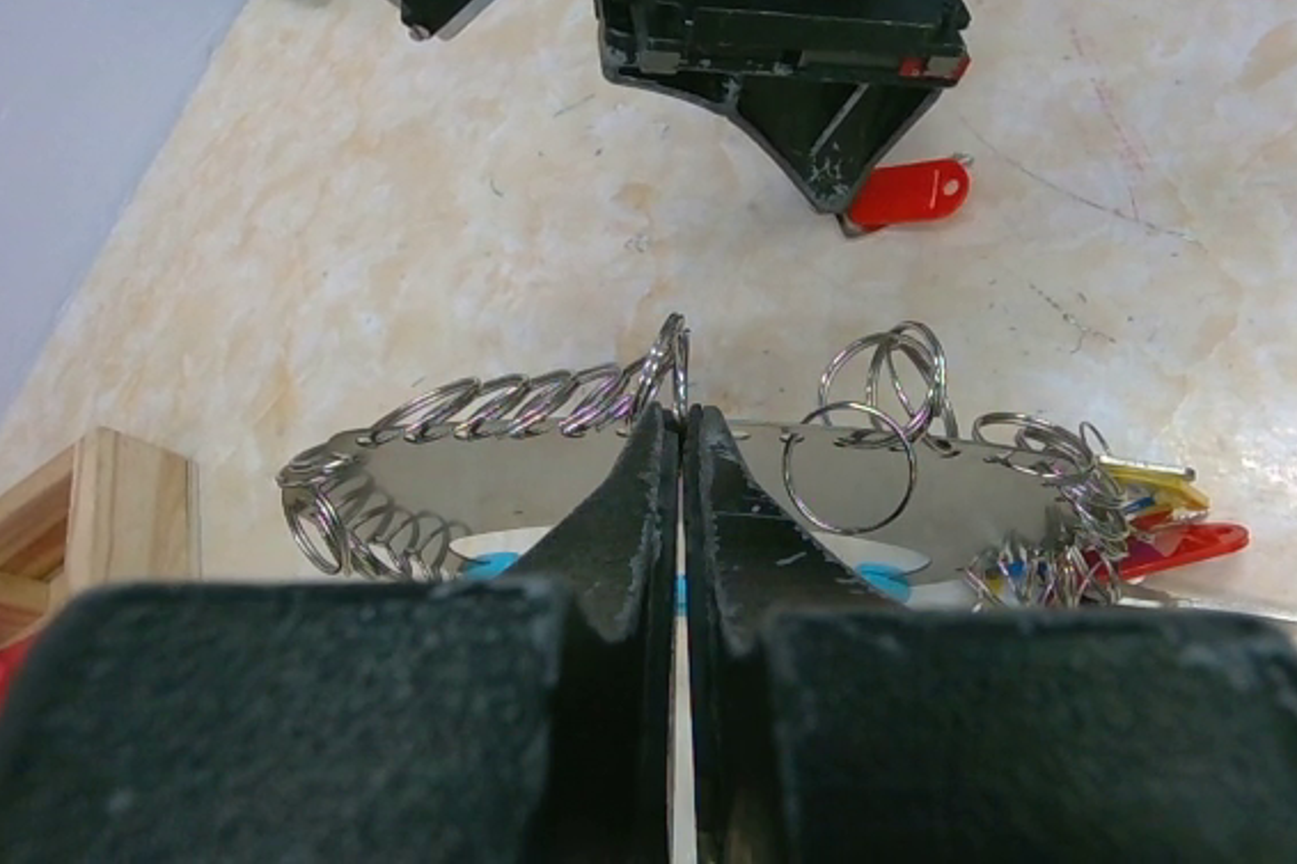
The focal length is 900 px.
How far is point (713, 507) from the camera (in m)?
0.100
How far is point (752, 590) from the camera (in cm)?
7.7
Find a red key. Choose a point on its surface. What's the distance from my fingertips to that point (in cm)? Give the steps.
Where the fingertips would meet: pixel (686, 430), depth: about 14.9 cm
Red key: pixel (910, 186), depth: about 30.9 cm
Ahead = object depth - fingertip depth = 30.9 - 14.9 = 16.0 cm
Right of the fingertips: about 7.9 cm
Down from the fingertips: about -6.3 cm
Distance = sqrt(ahead^2 + right^2 + down^2) = sqrt(16.0^2 + 7.9^2 + (-6.3)^2) = 18.9 cm
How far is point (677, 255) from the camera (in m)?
0.363
